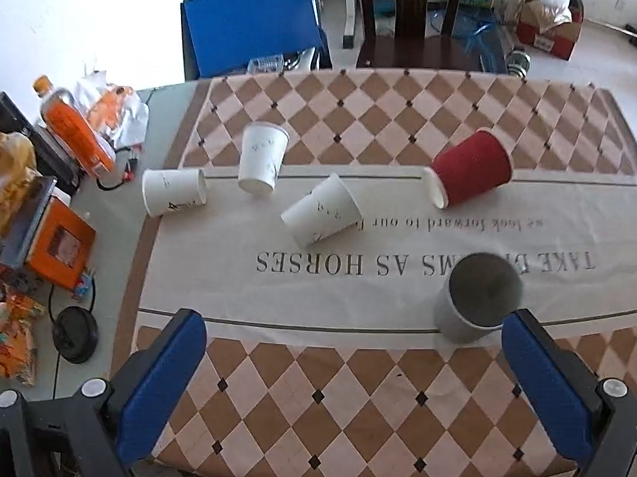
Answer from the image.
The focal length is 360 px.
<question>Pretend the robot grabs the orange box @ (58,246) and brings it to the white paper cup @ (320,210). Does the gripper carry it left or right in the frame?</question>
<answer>right</answer>
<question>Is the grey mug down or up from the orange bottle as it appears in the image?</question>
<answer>down</answer>
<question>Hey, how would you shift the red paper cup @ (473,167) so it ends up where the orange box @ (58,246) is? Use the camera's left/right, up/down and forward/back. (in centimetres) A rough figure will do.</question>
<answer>62 left / 11 down / 3 back</answer>
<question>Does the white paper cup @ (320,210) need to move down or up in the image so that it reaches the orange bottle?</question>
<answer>up</answer>
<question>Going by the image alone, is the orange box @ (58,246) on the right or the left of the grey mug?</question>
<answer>left</answer>
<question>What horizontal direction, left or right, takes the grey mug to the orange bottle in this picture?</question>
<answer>left</answer>
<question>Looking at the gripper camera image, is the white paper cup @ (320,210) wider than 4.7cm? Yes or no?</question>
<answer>Yes</answer>
